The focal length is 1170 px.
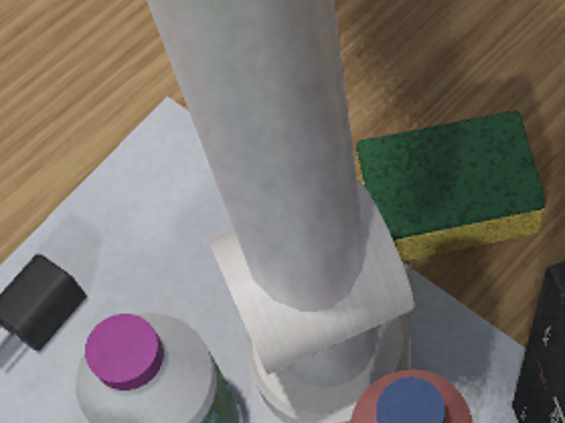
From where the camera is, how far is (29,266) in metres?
0.65

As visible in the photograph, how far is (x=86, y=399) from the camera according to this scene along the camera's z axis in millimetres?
538

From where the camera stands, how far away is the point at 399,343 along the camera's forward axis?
605mm

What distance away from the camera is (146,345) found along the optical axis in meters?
0.51

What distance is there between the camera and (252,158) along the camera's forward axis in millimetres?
365

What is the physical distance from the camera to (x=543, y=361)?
0.49 m

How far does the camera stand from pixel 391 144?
0.65 metres

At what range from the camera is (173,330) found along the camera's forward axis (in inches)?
21.25
